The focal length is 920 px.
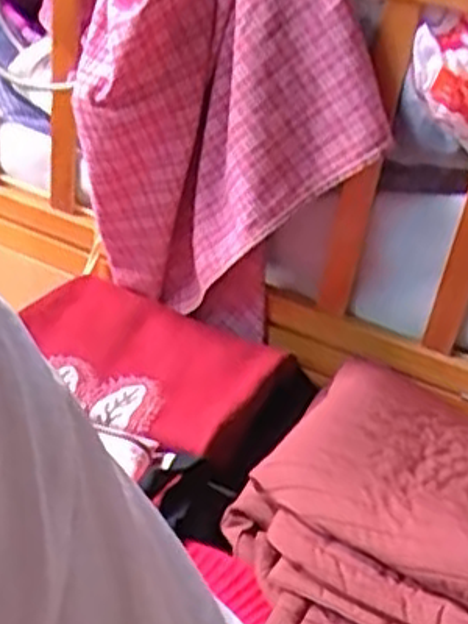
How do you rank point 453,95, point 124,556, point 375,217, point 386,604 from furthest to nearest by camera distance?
point 375,217, point 453,95, point 386,604, point 124,556

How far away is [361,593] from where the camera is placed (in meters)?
0.639

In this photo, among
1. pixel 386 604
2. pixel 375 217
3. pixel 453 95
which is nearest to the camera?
pixel 386 604

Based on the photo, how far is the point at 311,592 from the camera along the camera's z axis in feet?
2.126

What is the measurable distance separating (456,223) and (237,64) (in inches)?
8.77

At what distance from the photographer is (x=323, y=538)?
0.659 meters

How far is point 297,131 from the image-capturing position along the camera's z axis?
2.529ft

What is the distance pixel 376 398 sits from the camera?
790 millimetres

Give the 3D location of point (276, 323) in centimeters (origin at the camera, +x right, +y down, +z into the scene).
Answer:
(4.3, 1.3, 92.9)

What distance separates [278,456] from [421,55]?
32.3 cm

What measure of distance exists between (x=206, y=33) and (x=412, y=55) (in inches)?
6.26

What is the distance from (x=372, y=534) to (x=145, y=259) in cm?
38.1

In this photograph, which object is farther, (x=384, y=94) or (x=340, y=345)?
(x=340, y=345)

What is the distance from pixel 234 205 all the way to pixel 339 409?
7.55 inches

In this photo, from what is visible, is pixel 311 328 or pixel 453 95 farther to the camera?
pixel 311 328

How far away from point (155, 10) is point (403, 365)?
1.253 feet

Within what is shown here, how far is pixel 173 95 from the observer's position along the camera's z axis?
0.775m

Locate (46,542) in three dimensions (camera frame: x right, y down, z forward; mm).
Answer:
(-50, 61, 238)

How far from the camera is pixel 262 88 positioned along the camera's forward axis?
29.39 inches

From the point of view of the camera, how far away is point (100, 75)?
0.768 meters

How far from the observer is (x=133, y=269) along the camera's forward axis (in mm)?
916

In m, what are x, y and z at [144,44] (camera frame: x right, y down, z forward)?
(-0.070, -0.204, 0.746)

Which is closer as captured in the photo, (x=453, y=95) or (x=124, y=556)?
(x=124, y=556)
